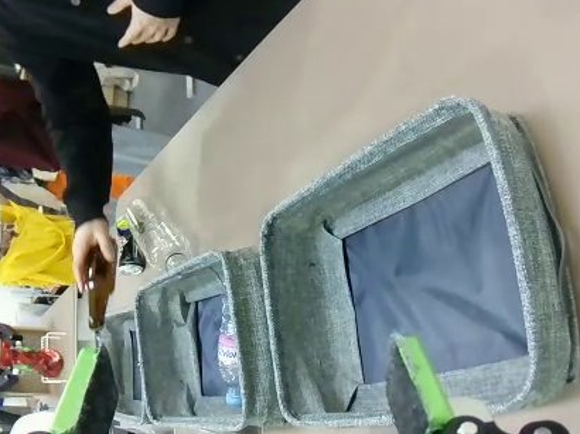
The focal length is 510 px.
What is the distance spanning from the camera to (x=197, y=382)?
2.597ft

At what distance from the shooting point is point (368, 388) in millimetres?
501

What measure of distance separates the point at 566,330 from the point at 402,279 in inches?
7.46

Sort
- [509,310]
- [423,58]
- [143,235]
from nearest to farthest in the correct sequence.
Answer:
[509,310], [423,58], [143,235]

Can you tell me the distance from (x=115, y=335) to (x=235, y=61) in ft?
2.152

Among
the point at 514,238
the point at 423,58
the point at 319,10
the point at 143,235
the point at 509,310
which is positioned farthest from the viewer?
the point at 143,235

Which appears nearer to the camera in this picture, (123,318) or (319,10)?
(319,10)

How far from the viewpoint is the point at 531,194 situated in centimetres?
33.5

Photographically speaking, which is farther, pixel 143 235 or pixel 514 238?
pixel 143 235

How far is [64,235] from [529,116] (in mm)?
2462

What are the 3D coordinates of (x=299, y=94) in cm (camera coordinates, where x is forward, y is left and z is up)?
(67.6, -1.4, 16.6)

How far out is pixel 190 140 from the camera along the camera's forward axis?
95.7 cm

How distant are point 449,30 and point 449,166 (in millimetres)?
143

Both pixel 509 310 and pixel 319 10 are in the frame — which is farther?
pixel 319 10

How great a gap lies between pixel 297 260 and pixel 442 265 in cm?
17.4

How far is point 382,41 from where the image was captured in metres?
0.553

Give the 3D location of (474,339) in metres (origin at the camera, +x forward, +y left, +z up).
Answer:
(0.410, -0.159, -0.104)

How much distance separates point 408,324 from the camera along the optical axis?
1.565ft

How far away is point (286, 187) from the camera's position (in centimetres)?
68.1

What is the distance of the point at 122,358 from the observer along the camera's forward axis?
1.086 m

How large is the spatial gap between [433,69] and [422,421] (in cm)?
44.1

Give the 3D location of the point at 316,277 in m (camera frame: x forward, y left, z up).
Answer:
(0.571, -0.030, -0.068)

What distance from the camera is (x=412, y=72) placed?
512 mm
